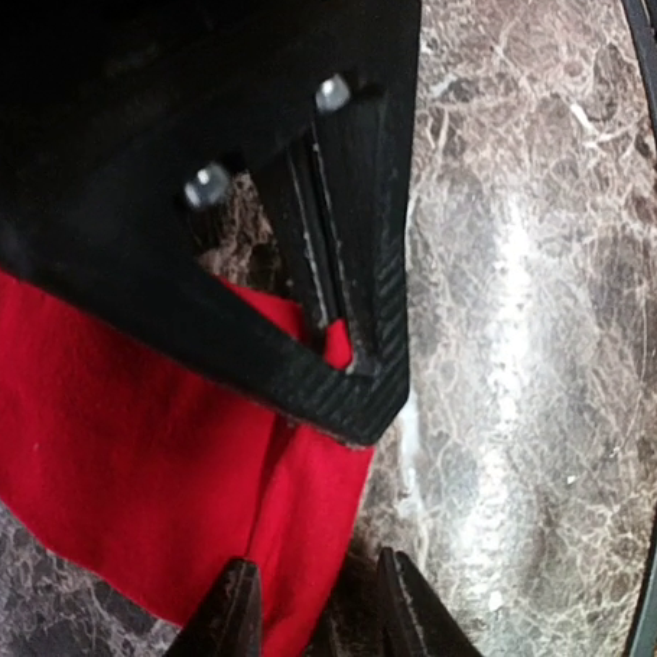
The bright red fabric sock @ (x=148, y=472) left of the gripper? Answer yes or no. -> Yes
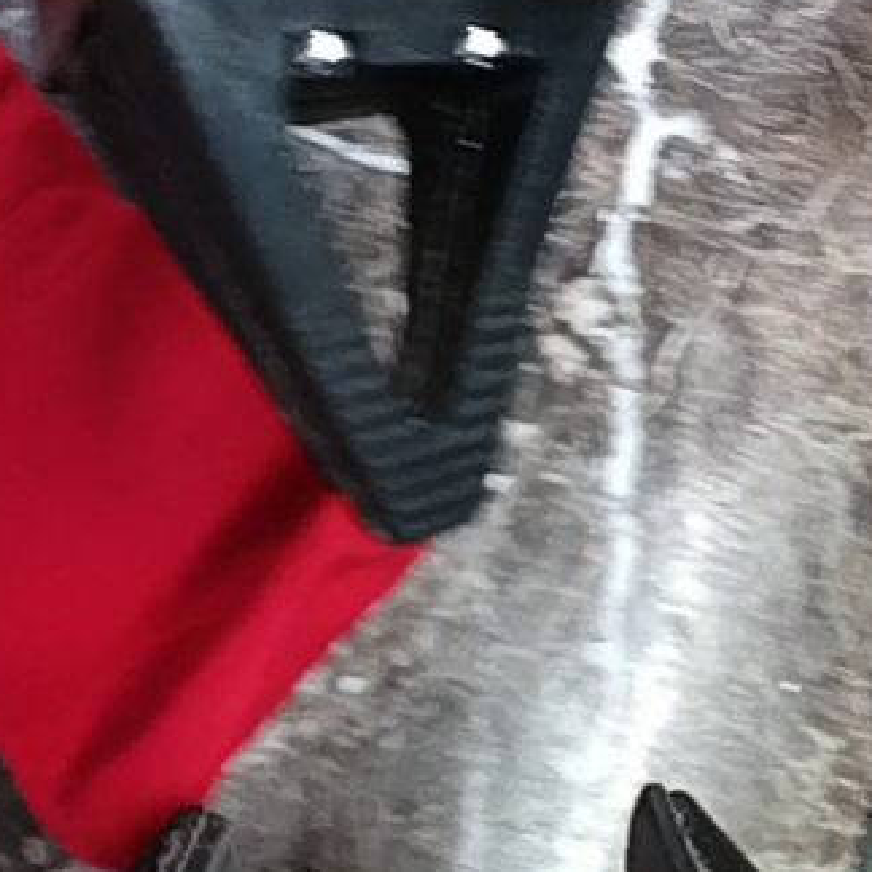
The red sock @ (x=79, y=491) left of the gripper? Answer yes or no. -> Yes
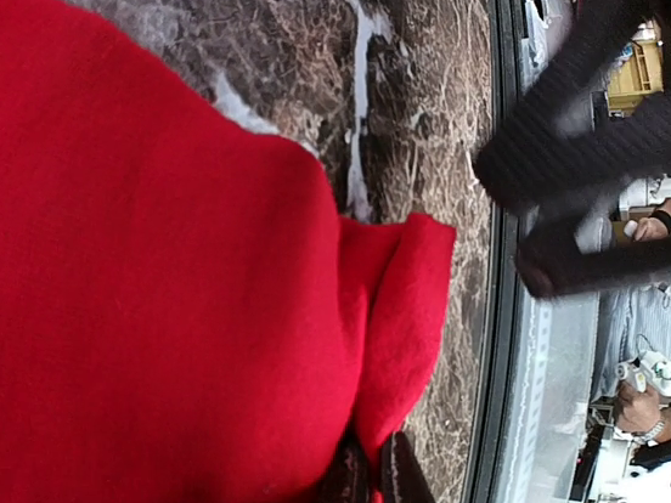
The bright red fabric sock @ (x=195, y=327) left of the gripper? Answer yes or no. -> Yes
